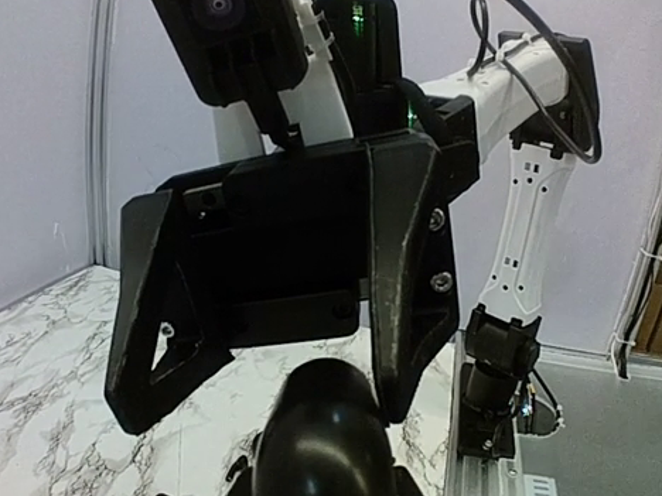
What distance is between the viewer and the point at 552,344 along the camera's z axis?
747 millimetres

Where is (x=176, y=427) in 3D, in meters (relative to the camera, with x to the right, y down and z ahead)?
(-0.172, 0.201, 0.488)

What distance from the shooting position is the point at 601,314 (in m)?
0.709

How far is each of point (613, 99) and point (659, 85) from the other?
86mm

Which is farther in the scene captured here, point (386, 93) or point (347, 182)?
point (386, 93)

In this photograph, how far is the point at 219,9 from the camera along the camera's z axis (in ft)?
0.390

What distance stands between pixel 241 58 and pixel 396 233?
2.73 inches

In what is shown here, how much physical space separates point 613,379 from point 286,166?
0.729 m

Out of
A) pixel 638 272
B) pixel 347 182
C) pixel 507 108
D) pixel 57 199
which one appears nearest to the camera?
pixel 347 182

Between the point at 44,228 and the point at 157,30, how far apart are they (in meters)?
0.422

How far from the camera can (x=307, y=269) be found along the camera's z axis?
0.549 ft

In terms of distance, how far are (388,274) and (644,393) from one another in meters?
0.737

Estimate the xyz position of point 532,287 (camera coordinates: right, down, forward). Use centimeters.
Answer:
(22.0, 4.4, 48.9)

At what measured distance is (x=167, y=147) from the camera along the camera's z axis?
2.753 feet

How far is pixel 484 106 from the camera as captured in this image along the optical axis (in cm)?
29.5

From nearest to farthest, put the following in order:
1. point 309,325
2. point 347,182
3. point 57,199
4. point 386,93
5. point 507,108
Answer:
point 347,182
point 309,325
point 386,93
point 507,108
point 57,199

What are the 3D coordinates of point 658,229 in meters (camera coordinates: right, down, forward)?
(0.514, -0.027, 0.629)

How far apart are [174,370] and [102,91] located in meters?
0.875

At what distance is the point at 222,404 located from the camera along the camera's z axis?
54.0 cm

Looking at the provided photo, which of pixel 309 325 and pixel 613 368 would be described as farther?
pixel 613 368

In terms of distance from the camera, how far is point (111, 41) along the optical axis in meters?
0.804

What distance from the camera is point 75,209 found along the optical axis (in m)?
0.855

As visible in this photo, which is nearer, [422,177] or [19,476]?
[422,177]
